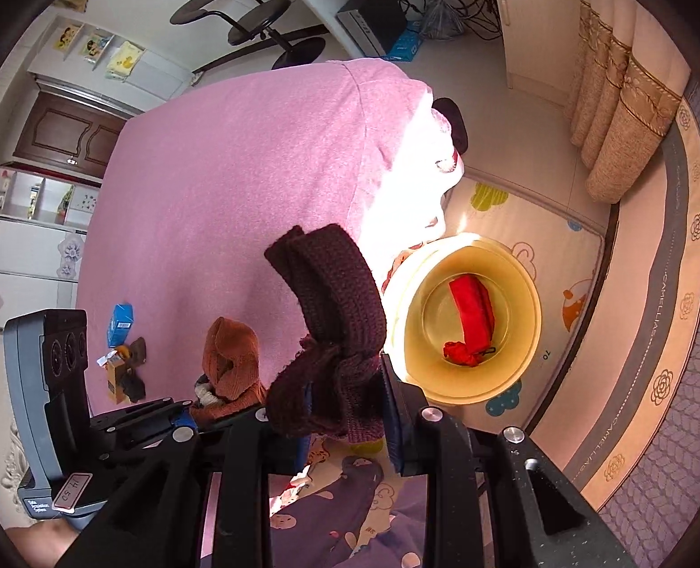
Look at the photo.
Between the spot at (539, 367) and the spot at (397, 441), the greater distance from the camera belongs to the spot at (539, 367).
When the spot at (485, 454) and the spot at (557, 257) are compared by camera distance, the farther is the spot at (557, 257).
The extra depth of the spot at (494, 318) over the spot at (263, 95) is 25.3 cm.
